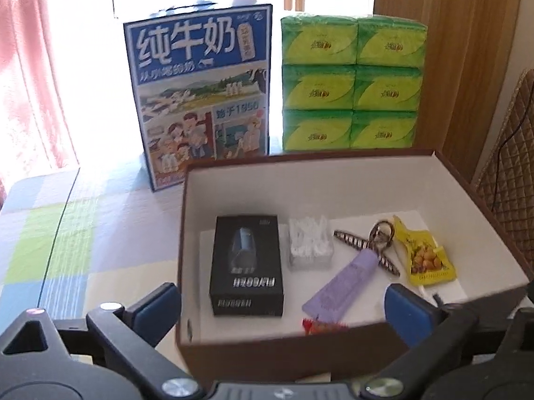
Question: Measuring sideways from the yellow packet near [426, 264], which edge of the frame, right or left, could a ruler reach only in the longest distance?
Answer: Left.

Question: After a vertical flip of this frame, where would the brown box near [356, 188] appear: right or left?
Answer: Right.

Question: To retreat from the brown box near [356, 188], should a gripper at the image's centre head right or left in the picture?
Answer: Left.

